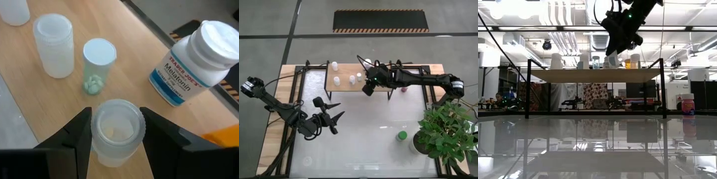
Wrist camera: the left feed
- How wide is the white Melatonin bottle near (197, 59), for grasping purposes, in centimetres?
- approximately 4.7 centimetres
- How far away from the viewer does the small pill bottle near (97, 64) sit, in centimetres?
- approximately 12.0 centimetres
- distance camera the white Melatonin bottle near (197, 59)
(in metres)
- approximately 0.125 metres
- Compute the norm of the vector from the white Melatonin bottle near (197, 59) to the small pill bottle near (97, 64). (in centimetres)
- approximately 7.8 centimetres
